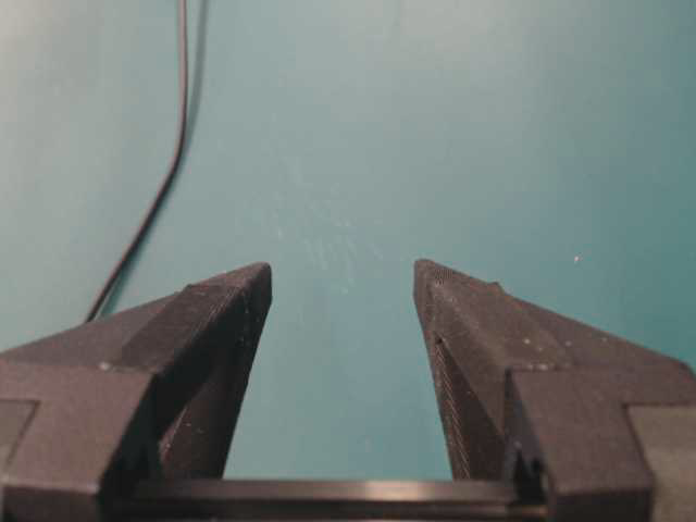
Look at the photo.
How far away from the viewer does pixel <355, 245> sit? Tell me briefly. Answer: About 27.7 cm from the camera.
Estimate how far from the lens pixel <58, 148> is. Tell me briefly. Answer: About 31.7 cm.
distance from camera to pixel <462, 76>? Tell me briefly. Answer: About 32.0 cm from the camera.
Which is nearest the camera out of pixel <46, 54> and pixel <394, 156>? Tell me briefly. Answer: I'd say pixel <394, 156>.
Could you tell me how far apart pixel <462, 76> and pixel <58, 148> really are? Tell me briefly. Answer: It comes to 18.5 cm.
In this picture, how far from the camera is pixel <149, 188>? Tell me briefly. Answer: Roughly 30.3 cm from the viewpoint.
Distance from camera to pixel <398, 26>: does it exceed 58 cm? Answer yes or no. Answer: No
